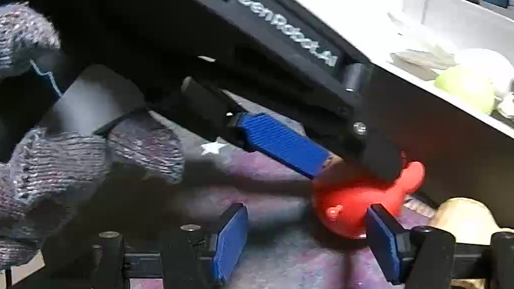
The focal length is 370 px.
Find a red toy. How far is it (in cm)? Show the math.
Position in the image: (346, 191)
Opposite edges: (313, 198), (404, 200)
Apparent span = √((404 - 313)² + (200 - 198)²) = 91 px
Real span ≈ 4.4 cm
Distance from the camera = focal length · real span / apparent span = 370 · 4.4 / 91 = 17.9 cm
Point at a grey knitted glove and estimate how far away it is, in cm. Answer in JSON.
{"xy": [2, 209], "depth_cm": 7.4}
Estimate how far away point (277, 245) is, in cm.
19.2
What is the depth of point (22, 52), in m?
0.075
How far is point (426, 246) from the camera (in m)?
0.085
